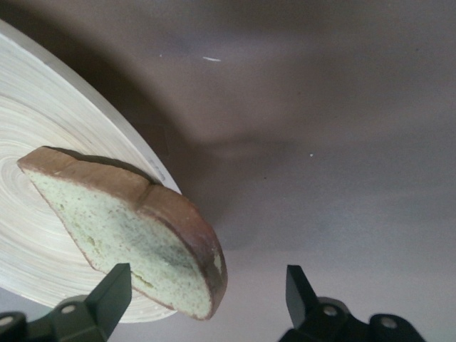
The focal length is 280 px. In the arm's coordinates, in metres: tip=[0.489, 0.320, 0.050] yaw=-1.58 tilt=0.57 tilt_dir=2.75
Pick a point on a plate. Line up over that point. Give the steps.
Plate: pixel (43, 143)
Spot straight below the gripper: (211, 272)
Offset right in the image ≈ -0.130 m
Offset up in the image ≈ 0.049 m
Image right, in the arm's axes = (cos(yaw), sin(yaw)) = (cos(-1.58), sin(-1.58)) = (-0.009, -1.000)
Image up, in the arm's axes = (-sin(yaw), cos(yaw)) = (1.000, -0.009)
Move = offset right * image right + offset up * image up = -0.130 * (-0.009, -1.000) + 0.049 * (1.000, -0.009) = (0.050, 0.130) m
Goal = tip + move = (0.489, 0.320) + (0.050, 0.130) = (0.539, 0.450) m
Length of the move = sqrt(0.050^2 + 0.130^2) = 0.139 m
Lined up before moving (within 0.02 m)? 0.139 >= 0.02, so no
